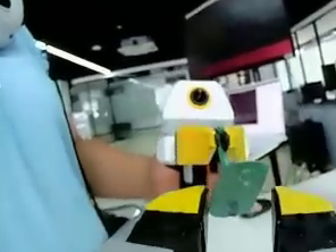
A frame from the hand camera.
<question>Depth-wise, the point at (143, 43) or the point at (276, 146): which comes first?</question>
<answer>It looks like the point at (276, 146) is nearer.</answer>
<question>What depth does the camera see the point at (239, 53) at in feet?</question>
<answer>I'd estimate 2.8 feet.</answer>
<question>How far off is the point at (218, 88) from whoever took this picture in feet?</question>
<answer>About 0.9 feet from the camera.</answer>
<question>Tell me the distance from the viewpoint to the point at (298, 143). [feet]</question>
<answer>Around 8.3 feet.</answer>
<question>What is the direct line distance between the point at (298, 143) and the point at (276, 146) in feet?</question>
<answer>~6.7 feet</answer>
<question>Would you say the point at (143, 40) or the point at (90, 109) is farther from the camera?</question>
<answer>It's the point at (90, 109).</answer>
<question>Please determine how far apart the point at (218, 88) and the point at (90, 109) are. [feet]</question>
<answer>~19.8 feet</answer>
